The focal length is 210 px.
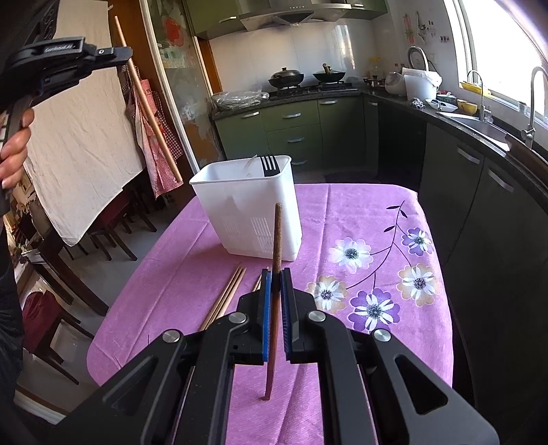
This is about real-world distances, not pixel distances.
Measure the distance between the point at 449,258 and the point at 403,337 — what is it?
0.849 meters

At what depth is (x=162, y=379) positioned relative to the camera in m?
0.045

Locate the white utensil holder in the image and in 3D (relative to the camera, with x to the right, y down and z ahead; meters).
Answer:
(250, 212), at (-0.030, -0.018, 0.287)

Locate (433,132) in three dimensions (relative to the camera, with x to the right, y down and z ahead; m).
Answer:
(0.729, -0.424, 0.678)

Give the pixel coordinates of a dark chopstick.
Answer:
[276,240]

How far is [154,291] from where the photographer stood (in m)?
0.350

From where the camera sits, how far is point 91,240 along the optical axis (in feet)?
6.960

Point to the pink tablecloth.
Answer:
(360, 212)

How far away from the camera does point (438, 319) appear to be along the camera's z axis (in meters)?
0.195

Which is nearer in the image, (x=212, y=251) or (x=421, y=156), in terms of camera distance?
(x=212, y=251)

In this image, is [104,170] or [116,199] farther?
[116,199]

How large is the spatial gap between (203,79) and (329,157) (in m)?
1.365

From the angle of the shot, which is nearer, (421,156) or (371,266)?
(371,266)

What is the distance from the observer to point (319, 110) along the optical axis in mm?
1507

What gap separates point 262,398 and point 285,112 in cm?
176.5

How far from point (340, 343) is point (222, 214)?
27.2 cm

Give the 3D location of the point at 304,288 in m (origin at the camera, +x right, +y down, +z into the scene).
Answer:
(0.047, 0.091, 0.297)

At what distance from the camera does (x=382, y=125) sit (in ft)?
4.038

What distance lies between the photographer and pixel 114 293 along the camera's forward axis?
134.3 centimetres

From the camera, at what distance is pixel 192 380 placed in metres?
0.048
